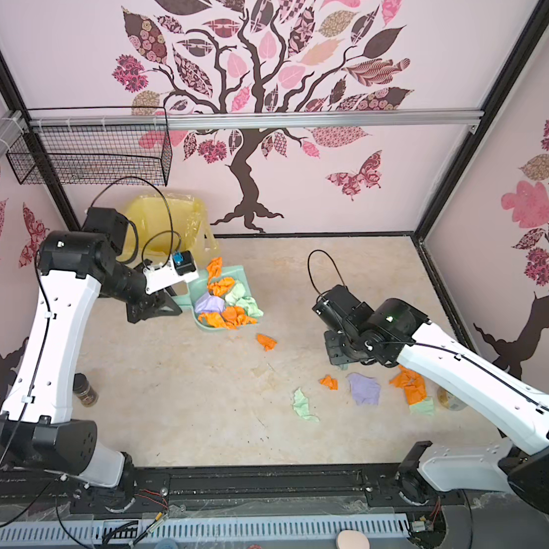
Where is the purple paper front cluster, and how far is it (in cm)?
(366, 390), 89.2 cm
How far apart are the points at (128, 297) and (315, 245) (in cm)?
77.3
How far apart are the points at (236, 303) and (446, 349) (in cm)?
35.5
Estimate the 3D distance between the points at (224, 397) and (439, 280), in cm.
80.3
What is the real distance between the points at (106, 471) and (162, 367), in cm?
34.8
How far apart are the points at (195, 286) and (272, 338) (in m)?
0.341
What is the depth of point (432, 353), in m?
0.478
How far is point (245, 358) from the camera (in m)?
0.950
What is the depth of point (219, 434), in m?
0.834
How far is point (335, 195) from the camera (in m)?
1.170
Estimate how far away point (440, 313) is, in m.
1.046
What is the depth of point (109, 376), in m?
0.923
